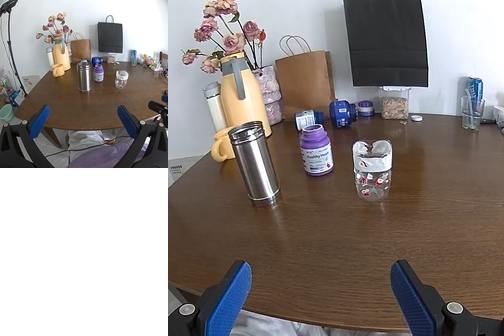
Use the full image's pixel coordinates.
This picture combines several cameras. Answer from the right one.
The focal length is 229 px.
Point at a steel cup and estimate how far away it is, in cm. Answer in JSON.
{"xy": [255, 166], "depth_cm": 38.5}
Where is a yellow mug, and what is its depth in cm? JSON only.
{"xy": [220, 147], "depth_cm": 60.8}
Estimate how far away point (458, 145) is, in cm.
52.4
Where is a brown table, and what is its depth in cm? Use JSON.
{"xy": [436, 231], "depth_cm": 30.8}
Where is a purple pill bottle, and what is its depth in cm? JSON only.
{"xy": [316, 155], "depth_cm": 45.3}
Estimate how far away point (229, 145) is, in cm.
62.3
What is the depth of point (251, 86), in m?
0.63
